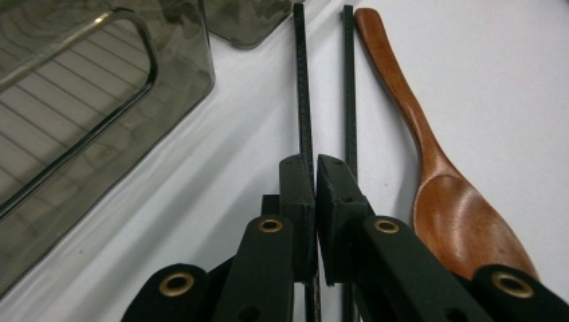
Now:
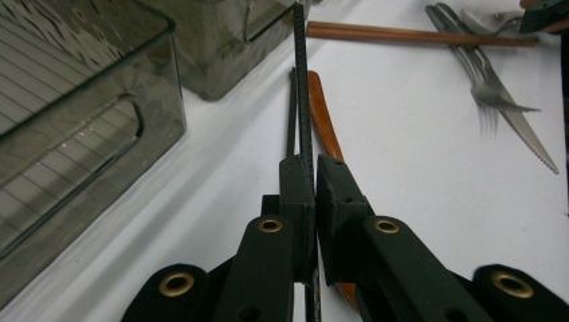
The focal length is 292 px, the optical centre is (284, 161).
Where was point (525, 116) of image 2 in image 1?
out of view
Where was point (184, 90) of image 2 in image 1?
[212, 36]
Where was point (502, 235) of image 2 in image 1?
out of view
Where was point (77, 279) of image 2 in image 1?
[82, 274]
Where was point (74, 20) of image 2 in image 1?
out of view
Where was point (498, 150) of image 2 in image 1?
out of view
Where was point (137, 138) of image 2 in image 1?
[149, 87]
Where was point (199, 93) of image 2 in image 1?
[229, 39]
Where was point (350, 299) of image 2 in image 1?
hidden
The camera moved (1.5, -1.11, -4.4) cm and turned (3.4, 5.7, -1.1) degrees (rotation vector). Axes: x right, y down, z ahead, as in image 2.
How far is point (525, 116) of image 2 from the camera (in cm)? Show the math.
In image 1: out of view, so can't triangulate
Depth by eye ≈ 26.4 cm
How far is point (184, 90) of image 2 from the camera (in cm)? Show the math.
In image 1: (212, 36)
Lens distortion: small
With the camera's turn undone = (212, 36) rotated by (-3.4, -5.7, 1.1) degrees = (185, 51)
Disparity in y = 51 - 90 = -39 px
Pixels from centre = 51 - 161 = -110 px
Depth = (focal length * move down - pixels from centre * move ahead) / disparity = (292 * (-1.11) - (-110) * (-4.4)) / (-39) = (-324.12 - 484) / (-39) = -808.12 / (-39) = 20.7 cm
